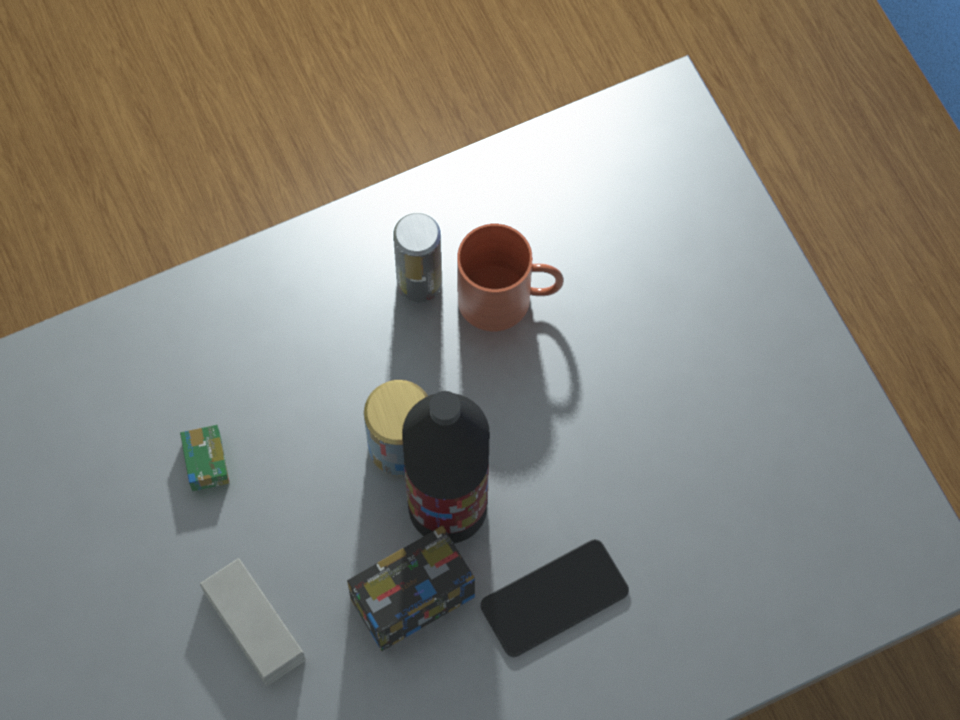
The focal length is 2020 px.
Question: distance pixel (445,590) and the can seen at (389,422)
Reply in plain English.
Answer: Around 0.19 meters.

Question: Camera-to-mug seen at (498,268) range? Reply in plain English.
Answer: Approximately 2.33 meters.

Question: the depth at the can seen at (389,422)? Reply in plain English.
Answer: 2.15 meters, roughly.

